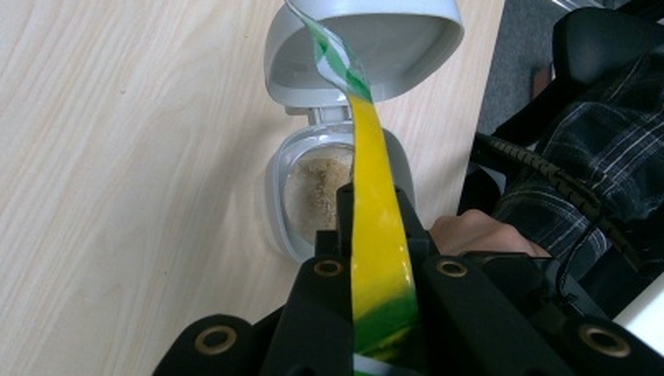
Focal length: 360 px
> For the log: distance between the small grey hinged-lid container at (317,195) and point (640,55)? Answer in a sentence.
As the crow flies, the small grey hinged-lid container at (317,195) to point (640,55) is 33.5 centimeters.
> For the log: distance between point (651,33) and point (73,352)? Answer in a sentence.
As the crow flies, point (651,33) to point (73,352) is 57.3 centimeters.
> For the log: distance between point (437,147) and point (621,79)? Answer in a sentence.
As the crow flies, point (437,147) to point (621,79) is 17.6 centimeters.
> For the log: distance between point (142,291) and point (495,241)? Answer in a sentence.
As the crow flies, point (142,291) to point (495,241) is 23.0 centimeters.
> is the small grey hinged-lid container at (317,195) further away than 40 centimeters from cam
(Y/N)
N.
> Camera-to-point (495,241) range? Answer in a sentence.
The z-distance from the camera to point (495,241) is 20.3 centimeters.
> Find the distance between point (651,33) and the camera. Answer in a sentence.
Point (651,33) sits 35.8 centimeters from the camera.
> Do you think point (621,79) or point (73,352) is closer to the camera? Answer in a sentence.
Looking at point (621,79) and point (73,352), what sits nearer the lens is point (73,352).
